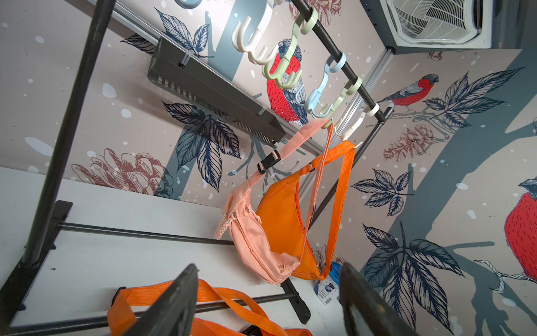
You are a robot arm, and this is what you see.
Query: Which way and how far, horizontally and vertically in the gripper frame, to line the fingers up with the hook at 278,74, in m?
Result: Shift 0.02 m to the right and 0.07 m up.
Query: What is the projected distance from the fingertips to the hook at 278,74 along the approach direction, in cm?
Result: The hook at 278,74: 30 cm.
